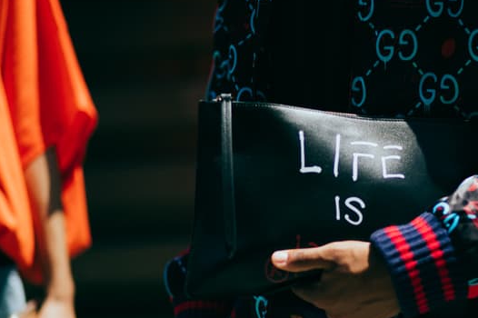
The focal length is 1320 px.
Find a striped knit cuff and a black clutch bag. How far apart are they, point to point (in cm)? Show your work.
Striped knit cuff: pixel (420, 264), depth ≈ 129.7 cm
Black clutch bag: pixel (310, 184), depth ≈ 135.1 cm
Difference in the image plane ≈ 13.6 cm
Depth difference = 135.1 - 129.7 = 5.4 cm
Total distance = sqrt(difference in the image plane^2 + depth difference^2) = sqrt(13.6^2 + 5.4^2) = 14.6 cm
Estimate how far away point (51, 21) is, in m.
1.898
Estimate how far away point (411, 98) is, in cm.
139.3
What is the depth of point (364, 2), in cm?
140.4
